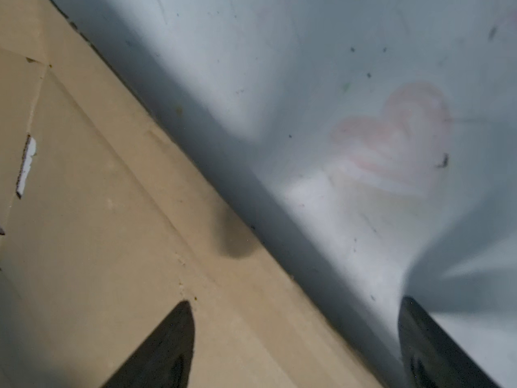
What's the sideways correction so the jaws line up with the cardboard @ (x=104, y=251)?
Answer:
0.107 m left
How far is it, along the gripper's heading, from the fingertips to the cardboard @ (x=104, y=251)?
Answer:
approximately 0.058 m
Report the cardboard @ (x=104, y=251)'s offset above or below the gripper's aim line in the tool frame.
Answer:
0.029 m down
